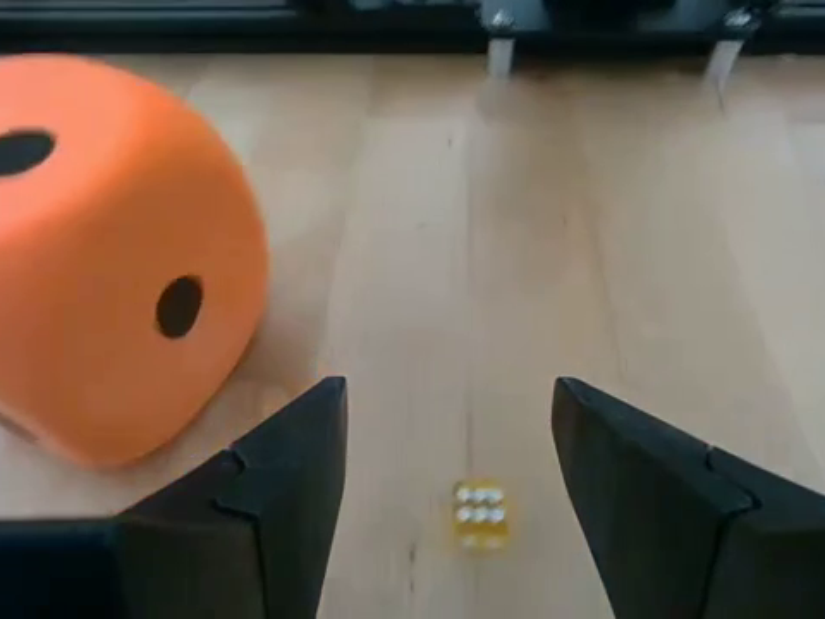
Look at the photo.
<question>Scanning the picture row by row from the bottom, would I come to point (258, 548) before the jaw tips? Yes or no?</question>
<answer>Yes.</answer>
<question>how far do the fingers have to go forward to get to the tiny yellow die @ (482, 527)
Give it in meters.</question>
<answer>Roughly 0.016 m.</answer>
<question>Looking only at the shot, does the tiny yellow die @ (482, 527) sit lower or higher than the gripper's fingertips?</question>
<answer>Lower.</answer>
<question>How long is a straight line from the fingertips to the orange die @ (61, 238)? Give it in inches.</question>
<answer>approx 3.3 in</answer>
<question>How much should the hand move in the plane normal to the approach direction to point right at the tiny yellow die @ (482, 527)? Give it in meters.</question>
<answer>Right 0.009 m, down 0.045 m.</answer>
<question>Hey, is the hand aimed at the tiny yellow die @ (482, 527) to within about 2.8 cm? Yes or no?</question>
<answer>No.</answer>
